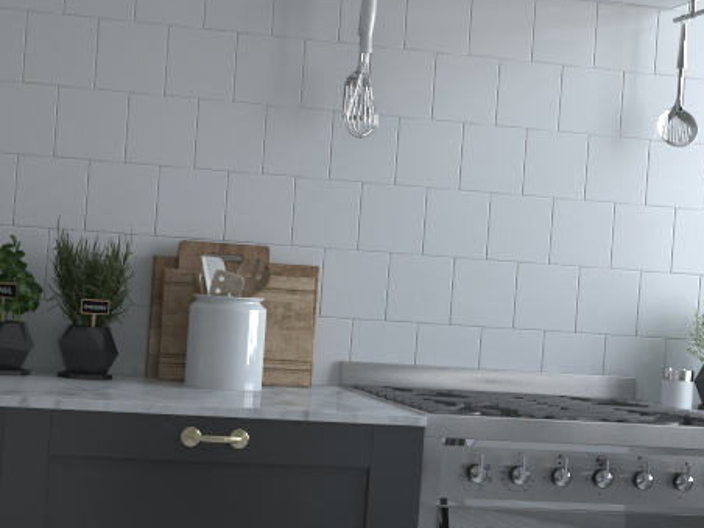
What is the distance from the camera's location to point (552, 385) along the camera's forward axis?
139 inches

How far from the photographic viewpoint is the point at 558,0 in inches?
139

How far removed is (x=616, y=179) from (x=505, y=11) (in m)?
0.51

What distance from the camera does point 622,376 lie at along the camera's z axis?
360 centimetres

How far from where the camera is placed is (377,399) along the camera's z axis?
121 inches

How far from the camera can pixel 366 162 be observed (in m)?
3.39

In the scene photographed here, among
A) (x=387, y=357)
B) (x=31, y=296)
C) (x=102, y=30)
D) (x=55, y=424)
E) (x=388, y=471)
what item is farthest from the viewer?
(x=387, y=357)

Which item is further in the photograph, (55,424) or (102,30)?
(102,30)

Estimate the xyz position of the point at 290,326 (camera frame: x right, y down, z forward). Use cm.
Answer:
(-15, 15, 326)

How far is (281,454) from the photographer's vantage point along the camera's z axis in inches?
106

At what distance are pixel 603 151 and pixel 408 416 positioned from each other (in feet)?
3.68

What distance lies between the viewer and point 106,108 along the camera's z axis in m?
3.21

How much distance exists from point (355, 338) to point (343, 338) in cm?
3

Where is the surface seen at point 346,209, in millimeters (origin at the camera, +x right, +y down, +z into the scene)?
(-15, -132, 3380)

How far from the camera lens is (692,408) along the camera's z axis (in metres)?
3.53

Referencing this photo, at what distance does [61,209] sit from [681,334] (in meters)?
1.61

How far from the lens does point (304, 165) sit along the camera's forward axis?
3.35 metres

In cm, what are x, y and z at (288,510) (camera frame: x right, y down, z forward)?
(-12, 48, 272)

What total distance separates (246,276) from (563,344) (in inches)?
33.6

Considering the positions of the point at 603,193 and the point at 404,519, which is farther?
the point at 603,193

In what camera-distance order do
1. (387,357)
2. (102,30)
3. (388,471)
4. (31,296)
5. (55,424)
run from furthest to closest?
(387,357) > (102,30) > (31,296) > (388,471) > (55,424)

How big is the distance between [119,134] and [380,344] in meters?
0.82

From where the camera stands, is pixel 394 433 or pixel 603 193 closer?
pixel 394 433
